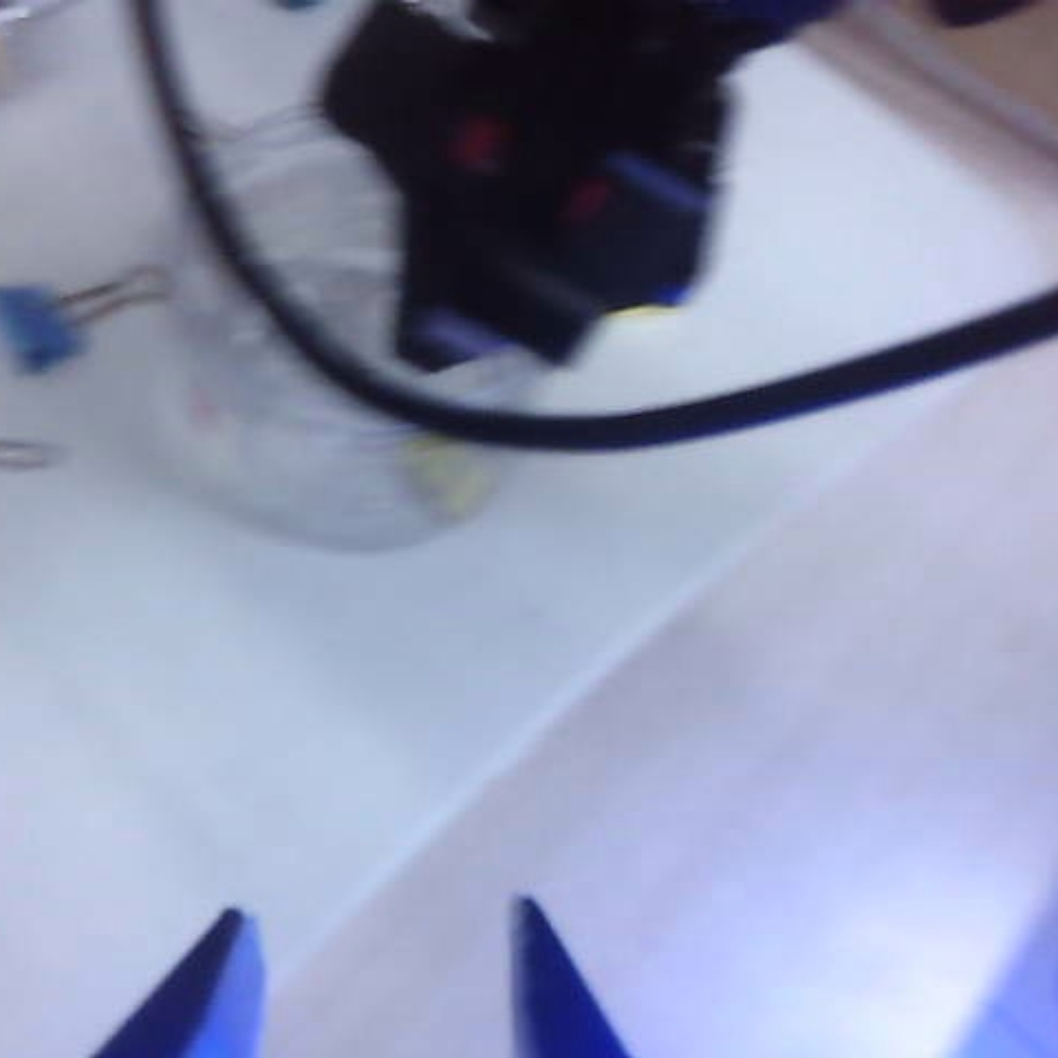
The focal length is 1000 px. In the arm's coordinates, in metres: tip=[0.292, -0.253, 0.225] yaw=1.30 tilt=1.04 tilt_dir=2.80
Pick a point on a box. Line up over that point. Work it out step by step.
Box: at (314, 422)
Where the gripper would land: (356, 1041)
Gap right in the image ≈ -0.026 m
Gap up in the image ≈ 0.161 m
Image right, in the arm's axes = (cos(yaw), sin(yaw)) = (cos(1.30), sin(1.30)) = (0.267, 0.964)
Image up, in the arm's axes = (-sin(yaw), cos(yaw)) = (-0.964, 0.267)
Move = gap right × image right + gap up × image up = -0.026 × (0.267, 0.964) + 0.161 × (-0.964, 0.267) = (-0.162, 0.018) m
Goal = tip + move = (0.292, -0.253) + (-0.162, 0.018) = (0.130, -0.235) m
Length of the move = √((-0.162)² + 0.018²) = 0.163 m
Already lined up (within 0.02 m)? 0.163 ≥ 0.02, so no
